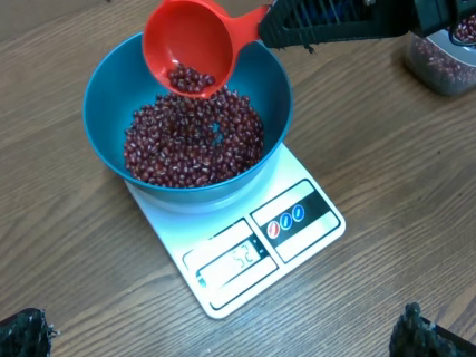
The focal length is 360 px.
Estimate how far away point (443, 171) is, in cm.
37.6
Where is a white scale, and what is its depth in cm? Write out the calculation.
Position in the image: (238, 240)
Edge pixels: (169, 254), (304, 168)
Size in pixels = √((304 - 169)² + (254 - 168)²) = 160 px
True size ≈ 15.2 cm
Distance = focal length · true size / size in pixels = 360 · 15.2 / 160 = 34.2 cm
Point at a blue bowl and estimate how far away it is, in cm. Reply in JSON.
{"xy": [124, 87], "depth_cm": 33.2}
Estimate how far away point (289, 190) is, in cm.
34.5
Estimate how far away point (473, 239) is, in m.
0.345
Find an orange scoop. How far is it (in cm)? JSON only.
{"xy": [195, 37], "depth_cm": 24.4}
